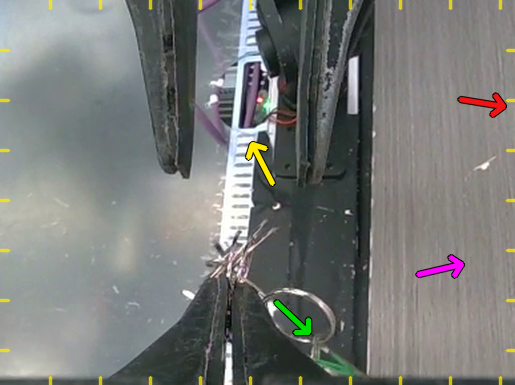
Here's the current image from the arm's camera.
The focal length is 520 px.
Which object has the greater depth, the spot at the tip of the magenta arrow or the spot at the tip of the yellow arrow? spot at the tip of the yellow arrow
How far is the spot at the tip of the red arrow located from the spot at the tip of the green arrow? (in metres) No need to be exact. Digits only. 0.28
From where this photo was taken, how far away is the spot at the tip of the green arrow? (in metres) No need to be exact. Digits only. 0.45
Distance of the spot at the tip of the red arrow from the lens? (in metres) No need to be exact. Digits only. 0.49
